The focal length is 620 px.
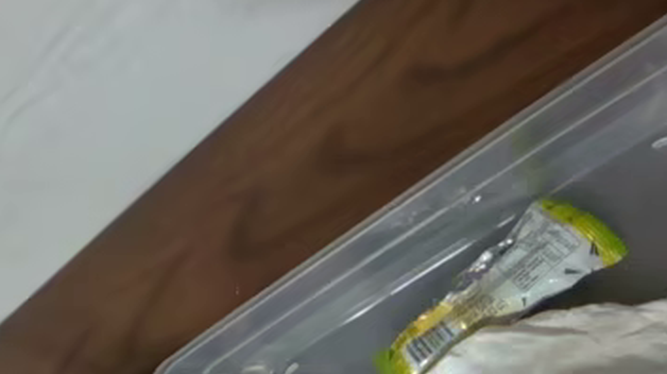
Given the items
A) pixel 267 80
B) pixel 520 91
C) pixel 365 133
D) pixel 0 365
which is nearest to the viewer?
pixel 520 91

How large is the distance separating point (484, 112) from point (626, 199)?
90 millimetres

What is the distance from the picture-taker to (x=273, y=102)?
0.443 metres

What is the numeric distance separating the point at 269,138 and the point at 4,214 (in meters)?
0.201

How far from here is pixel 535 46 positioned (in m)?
0.365

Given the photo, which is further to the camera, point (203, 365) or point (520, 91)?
point (520, 91)

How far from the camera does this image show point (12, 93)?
344mm

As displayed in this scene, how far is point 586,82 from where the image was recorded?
25.5cm

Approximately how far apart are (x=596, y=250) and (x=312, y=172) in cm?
18.1

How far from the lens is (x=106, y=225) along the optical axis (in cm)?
49.9

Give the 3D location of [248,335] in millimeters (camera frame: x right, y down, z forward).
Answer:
(-47, 81, 327)

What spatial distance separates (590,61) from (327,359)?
0.743ft

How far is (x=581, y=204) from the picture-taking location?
33.6 centimetres

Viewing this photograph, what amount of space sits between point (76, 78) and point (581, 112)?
0.896ft

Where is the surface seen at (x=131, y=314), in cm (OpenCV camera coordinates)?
(-16.1, 10.2, 46.9)

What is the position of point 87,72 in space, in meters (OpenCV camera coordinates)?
(-0.148, -0.069, 0.361)

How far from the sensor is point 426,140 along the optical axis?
1.262 ft

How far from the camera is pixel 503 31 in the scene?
14.78 inches

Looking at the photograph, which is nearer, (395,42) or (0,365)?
(395,42)

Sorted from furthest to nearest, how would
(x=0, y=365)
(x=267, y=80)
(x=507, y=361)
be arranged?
(x=0, y=365)
(x=267, y=80)
(x=507, y=361)

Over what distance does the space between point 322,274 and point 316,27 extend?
0.636 feet

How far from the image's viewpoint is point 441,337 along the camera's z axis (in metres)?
0.319

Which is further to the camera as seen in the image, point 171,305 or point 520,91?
point 171,305
